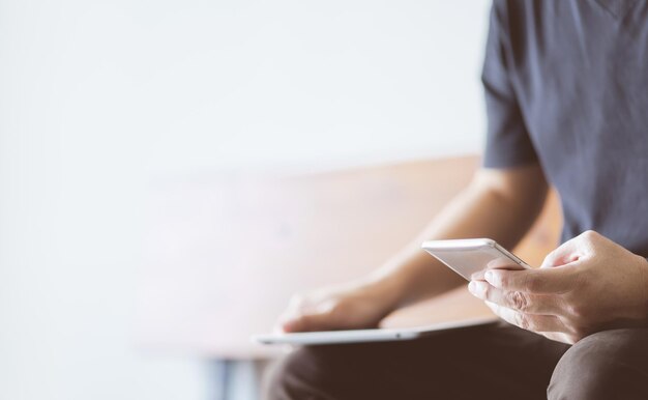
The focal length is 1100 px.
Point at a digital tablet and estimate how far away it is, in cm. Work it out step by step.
Position in the image: (364, 335)
Opposite edges: (253, 341), (495, 320)
Apparent span = sqrt((495 - 253)^2 + (341 - 320)^2) = 243 px
Real span: about 23.4 cm
Distance = focal length * real span / apparent span = 1100 * 23.4 / 243 = 105.9 cm
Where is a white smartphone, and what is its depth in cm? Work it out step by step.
Position in the image: (472, 255)
Opposite edges: (421, 247), (530, 266)
Apparent span = sqrt((530 - 421)^2 + (266 - 247)^2) = 111 px
Real span: about 8.9 cm
Distance = focal length * real span / apparent span = 1100 * 8.9 / 111 = 88.2 cm
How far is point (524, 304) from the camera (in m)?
0.917
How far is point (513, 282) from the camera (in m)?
0.880
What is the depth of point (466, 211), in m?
1.306
